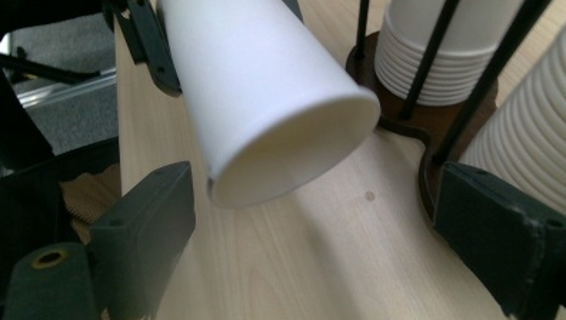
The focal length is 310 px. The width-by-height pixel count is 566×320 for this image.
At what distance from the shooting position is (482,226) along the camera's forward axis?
76 millimetres

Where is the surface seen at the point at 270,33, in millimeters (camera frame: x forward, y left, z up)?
(100, 4, 41)

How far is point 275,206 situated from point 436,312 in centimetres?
10.2

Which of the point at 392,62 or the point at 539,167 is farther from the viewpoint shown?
the point at 392,62

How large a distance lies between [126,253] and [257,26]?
0.078 m

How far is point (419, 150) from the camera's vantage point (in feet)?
0.658

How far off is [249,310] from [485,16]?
193mm

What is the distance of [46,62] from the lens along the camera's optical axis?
4.230ft

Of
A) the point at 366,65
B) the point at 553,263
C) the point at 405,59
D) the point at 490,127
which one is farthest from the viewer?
the point at 366,65

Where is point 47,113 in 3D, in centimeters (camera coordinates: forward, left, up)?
(114.7, 87.0, 17.2)

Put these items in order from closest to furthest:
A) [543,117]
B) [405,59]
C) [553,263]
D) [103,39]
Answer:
[553,263] → [543,117] → [405,59] → [103,39]

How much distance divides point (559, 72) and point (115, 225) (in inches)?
5.47

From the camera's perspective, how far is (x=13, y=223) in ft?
0.823

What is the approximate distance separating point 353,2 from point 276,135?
25.3 cm

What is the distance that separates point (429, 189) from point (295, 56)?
0.124m

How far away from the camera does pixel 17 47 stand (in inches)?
53.33

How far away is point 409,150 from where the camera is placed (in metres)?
0.201

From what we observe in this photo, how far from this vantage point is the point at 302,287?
165 mm

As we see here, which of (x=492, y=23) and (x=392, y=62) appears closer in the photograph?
(x=492, y=23)

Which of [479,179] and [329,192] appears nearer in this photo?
[479,179]

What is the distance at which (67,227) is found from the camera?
0.929 ft

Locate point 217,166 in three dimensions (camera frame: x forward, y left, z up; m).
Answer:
(0.091, 0.019, -0.002)

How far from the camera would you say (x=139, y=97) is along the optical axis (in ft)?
0.815
